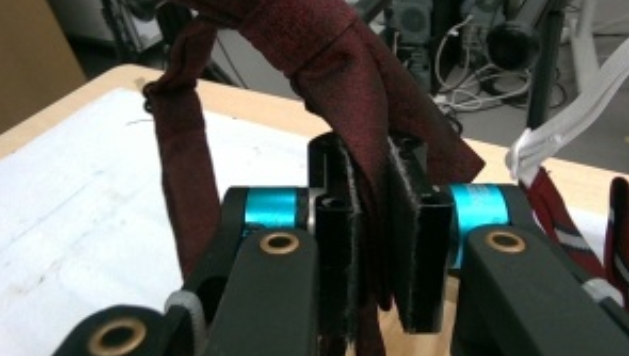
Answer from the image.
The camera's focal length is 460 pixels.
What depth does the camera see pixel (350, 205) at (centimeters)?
8 cm
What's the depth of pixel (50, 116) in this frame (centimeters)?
54 cm
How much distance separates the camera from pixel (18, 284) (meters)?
0.33 m
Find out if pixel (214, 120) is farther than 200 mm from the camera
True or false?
true
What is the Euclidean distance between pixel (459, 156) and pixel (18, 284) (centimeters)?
33 cm
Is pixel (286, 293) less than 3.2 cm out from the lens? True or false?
false
